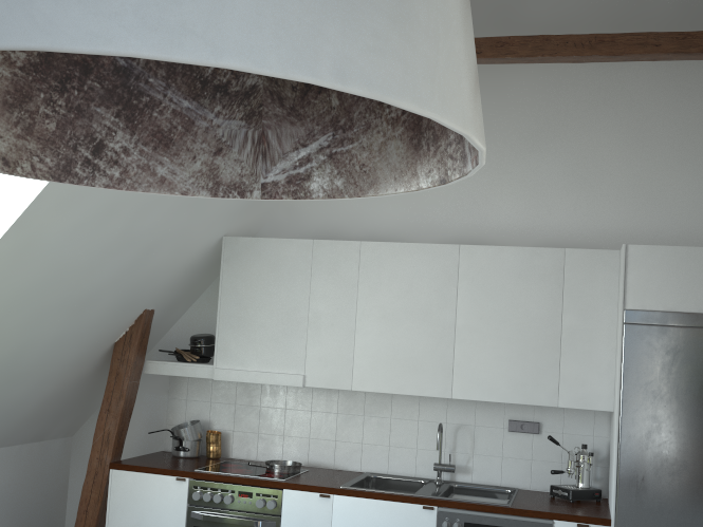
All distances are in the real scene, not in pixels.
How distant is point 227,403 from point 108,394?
839mm

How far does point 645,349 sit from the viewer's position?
4966mm

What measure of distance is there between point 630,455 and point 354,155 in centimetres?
411

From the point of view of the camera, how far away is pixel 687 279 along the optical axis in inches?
196

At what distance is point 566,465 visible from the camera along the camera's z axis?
18.9ft

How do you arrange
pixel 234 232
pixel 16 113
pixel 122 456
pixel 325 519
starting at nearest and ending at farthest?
pixel 16 113 → pixel 325 519 → pixel 234 232 → pixel 122 456

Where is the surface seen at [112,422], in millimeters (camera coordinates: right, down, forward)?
(-1499, 1002, 5817)

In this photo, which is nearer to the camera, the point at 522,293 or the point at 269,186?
the point at 269,186

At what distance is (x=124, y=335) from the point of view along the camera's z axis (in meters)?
5.85

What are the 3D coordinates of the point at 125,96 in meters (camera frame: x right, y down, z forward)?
(-0.32, -0.23, 1.31)

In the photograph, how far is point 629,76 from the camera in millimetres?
5877

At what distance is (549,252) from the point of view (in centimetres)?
544

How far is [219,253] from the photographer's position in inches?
240

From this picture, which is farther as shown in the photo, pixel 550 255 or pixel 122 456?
pixel 122 456

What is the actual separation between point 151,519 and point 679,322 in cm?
320

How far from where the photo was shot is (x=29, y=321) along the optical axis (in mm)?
4778

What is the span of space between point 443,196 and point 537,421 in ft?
5.02

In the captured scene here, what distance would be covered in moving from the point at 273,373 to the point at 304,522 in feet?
3.03

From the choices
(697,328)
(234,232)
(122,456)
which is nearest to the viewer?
(697,328)

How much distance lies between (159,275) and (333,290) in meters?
1.06

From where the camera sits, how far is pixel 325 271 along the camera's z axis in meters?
5.74

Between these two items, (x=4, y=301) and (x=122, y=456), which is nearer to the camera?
(x=4, y=301)

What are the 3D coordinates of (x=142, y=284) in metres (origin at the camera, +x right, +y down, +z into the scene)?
(-1.25, 0.13, 5.53)
